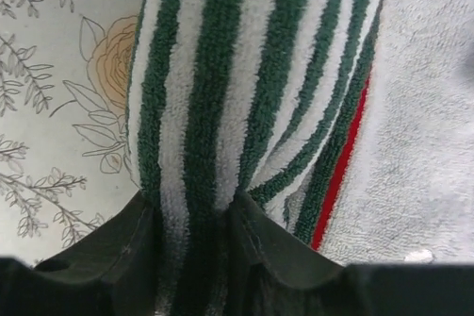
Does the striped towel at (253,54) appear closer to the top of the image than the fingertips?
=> Yes.
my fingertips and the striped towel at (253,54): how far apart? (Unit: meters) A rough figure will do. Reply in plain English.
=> Around 0.06 meters to the striped towel.
